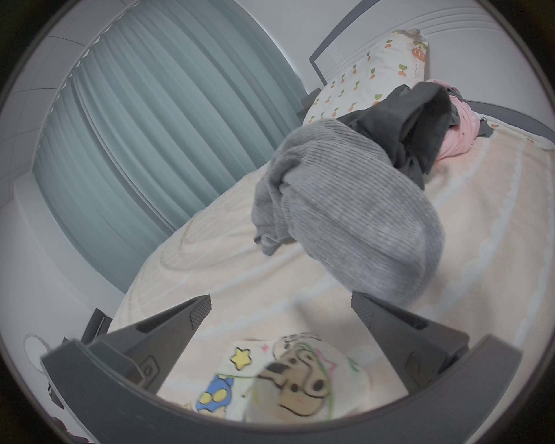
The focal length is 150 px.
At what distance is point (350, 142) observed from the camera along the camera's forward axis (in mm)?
105

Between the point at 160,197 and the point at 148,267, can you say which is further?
the point at 160,197

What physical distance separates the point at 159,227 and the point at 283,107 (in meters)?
1.573

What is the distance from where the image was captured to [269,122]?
1105 millimetres

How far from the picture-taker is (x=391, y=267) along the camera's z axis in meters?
0.072

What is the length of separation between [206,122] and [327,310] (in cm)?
133.5

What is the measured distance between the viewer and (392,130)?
0.319 feet

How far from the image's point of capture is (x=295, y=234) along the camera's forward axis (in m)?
0.132

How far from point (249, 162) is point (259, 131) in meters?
0.270

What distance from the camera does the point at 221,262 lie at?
0.286 m

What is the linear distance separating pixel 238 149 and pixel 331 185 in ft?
3.947

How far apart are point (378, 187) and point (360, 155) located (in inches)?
1.10

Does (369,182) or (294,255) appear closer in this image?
(369,182)

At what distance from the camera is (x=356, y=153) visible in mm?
94

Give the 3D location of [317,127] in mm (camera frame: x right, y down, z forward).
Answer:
(40, -92, 128)

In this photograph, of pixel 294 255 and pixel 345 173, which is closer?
pixel 345 173

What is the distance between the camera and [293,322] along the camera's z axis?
0.128m

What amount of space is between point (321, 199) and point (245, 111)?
1.253m

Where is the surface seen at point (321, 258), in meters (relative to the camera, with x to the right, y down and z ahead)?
(0.032, 0.027, 0.104)

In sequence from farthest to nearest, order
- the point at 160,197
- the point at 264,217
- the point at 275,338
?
the point at 160,197
the point at 264,217
the point at 275,338

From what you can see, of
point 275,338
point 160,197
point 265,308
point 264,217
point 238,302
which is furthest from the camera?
point 160,197

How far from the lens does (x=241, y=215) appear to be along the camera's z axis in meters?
0.417

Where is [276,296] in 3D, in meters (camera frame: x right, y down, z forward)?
(-0.001, 0.087, 0.165)
